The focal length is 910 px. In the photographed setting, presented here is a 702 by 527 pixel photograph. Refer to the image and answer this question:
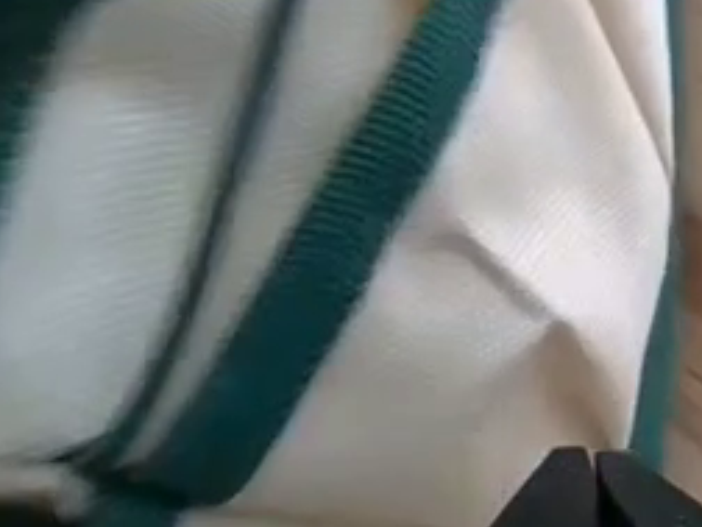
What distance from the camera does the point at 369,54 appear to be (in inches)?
5.89

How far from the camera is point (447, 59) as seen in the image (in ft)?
0.495

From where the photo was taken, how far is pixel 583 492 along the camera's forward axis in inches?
3.41

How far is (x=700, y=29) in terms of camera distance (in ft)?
0.673

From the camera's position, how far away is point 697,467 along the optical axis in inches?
6.52

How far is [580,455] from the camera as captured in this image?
9.8cm

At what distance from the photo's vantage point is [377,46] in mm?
150

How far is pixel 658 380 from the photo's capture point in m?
0.168
